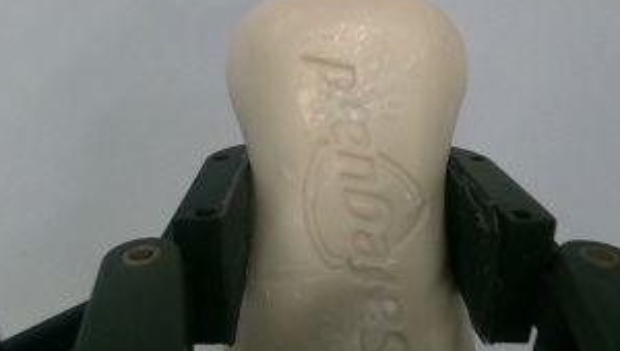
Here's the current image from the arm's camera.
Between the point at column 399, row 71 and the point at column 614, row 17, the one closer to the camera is the point at column 399, row 71.
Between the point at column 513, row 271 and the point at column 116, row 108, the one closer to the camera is the point at column 513, row 271.
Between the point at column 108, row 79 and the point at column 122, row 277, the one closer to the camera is the point at column 122, row 277.
